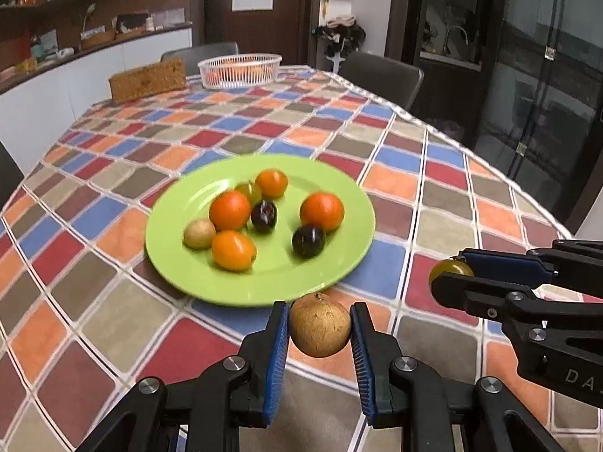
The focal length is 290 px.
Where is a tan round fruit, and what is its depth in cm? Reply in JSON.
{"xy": [320, 326], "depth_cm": 10.6}
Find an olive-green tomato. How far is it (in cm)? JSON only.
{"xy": [446, 269], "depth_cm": 14.6}
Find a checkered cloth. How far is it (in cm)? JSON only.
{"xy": [90, 294], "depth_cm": 19.5}
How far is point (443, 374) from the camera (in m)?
0.172
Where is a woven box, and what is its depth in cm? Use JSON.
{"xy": [148, 79], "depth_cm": 66.7}
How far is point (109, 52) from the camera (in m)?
1.144
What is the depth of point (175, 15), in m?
1.336
